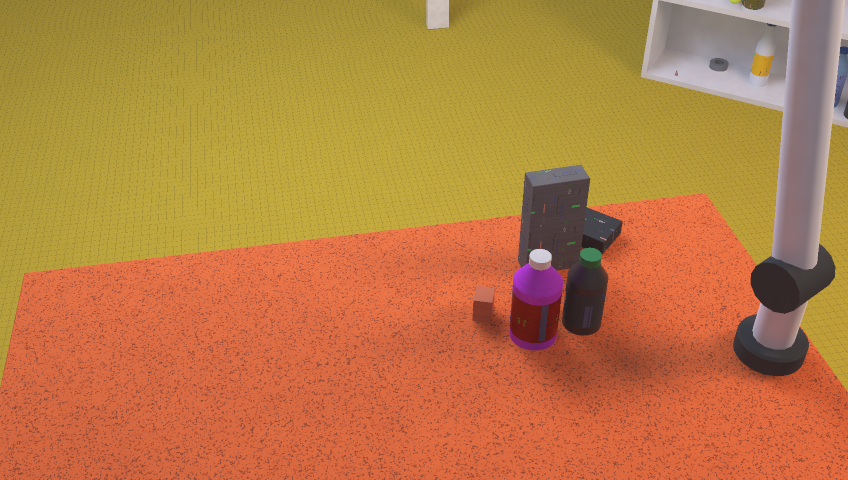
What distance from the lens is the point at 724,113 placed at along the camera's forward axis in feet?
10.147

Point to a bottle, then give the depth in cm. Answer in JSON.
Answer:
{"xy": [585, 294], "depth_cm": 133.0}

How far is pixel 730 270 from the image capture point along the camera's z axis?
58.80 inches

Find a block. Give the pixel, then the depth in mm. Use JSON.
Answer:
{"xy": [483, 304], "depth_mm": 1380}

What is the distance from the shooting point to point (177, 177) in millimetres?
2812

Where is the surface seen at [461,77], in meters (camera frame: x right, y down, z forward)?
(0.130, -0.562, 3.279)

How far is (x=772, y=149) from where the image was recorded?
2927mm

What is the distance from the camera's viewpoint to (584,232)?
1.524 m

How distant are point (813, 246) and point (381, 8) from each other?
8.983ft

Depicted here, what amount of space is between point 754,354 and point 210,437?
2.443 ft

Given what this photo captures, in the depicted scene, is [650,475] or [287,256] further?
[287,256]

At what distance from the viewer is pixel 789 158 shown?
1157 mm

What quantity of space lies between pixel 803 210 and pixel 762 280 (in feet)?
0.390

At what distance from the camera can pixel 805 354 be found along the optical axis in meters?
1.309

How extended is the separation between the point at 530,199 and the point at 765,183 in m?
1.631

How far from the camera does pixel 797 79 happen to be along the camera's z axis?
1.104m

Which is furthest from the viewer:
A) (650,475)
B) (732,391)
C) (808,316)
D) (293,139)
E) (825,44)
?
(293,139)

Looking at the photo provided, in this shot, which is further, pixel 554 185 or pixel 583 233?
pixel 583 233

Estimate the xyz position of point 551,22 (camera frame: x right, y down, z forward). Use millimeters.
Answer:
(486, -828, 3608)
